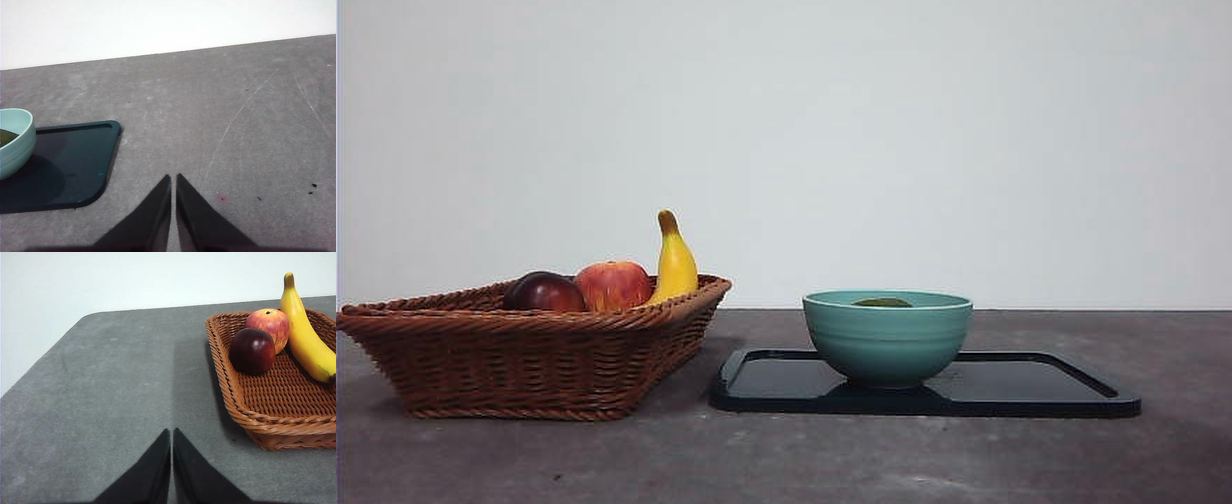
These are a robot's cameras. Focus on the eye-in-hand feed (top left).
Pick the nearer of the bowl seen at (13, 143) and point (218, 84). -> The bowl seen at (13, 143), by the look of it.
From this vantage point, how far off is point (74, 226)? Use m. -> 0.239 m, roughly.
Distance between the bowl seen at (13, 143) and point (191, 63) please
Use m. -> roughly 0.426 m
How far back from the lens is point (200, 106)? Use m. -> Looks like 0.410 m.
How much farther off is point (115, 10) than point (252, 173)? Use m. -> 0.343 m, approximately.
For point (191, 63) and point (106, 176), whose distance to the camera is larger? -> Point (191, 63), it's more distant.
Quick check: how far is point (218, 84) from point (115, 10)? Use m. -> Somewhere around 0.351 m.
